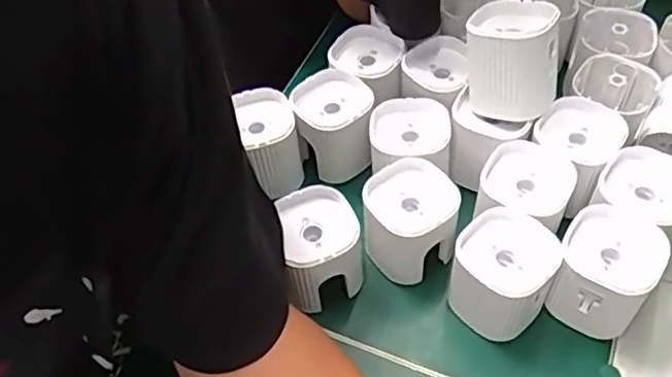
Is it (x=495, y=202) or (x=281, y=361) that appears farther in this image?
(x=495, y=202)

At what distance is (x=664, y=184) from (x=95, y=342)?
1.117 ft

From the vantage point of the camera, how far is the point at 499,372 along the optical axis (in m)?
0.387

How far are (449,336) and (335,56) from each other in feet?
0.732

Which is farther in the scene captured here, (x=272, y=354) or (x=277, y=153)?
(x=277, y=153)

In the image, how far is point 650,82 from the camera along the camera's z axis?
0.445 metres

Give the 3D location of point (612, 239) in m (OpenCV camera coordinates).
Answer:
(0.166, 0.031, 0.376)

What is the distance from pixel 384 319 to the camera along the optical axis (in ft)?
1.345

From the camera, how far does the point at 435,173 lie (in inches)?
15.89

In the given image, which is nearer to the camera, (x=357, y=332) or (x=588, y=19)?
(x=357, y=332)

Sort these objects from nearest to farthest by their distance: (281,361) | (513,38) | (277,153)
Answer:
1. (281,361)
2. (513,38)
3. (277,153)

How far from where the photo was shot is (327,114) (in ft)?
1.503

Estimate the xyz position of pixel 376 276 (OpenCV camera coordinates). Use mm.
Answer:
(28, 60, 427)

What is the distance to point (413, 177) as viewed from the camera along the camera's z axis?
1.331ft

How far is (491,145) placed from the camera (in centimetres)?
42.2

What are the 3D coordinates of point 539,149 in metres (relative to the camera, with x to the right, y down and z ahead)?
(0.134, -0.025, 0.413)

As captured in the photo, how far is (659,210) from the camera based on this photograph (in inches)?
15.32

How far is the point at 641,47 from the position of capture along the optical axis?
18.54 inches

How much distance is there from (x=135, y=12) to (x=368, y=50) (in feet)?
0.989

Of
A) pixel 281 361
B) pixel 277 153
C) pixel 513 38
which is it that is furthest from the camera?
pixel 277 153

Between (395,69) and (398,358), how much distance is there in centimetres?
21.1

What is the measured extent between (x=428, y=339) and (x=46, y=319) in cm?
23.4

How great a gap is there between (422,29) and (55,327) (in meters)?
0.334
